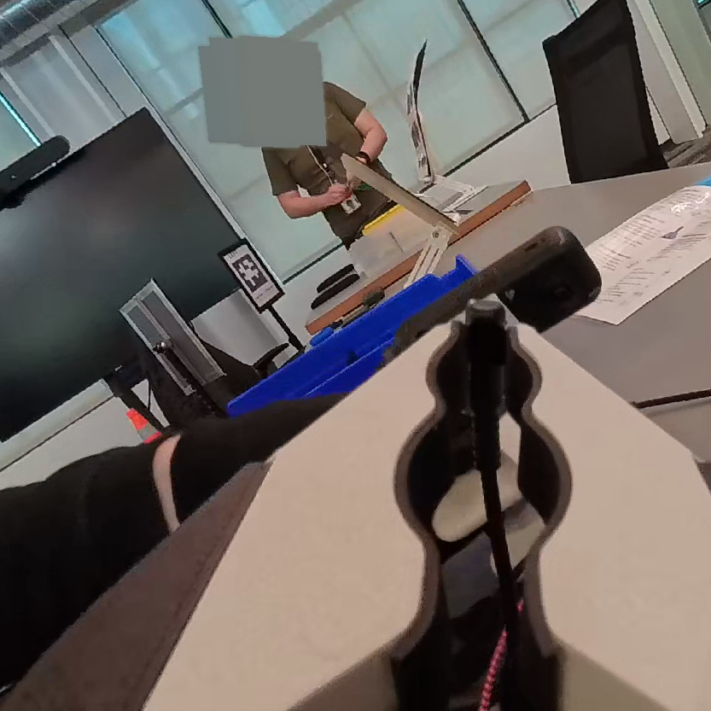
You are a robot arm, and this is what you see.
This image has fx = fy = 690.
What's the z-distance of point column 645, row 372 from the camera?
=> Maybe 432 millimetres.
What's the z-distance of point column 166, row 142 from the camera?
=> Maybe 3815 millimetres.
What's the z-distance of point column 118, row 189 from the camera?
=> Maybe 3845 millimetres.
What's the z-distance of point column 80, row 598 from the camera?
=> Maybe 368 millimetres.
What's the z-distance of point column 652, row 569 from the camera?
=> Maybe 72 millimetres.
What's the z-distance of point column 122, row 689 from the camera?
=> Maybe 69 millimetres.
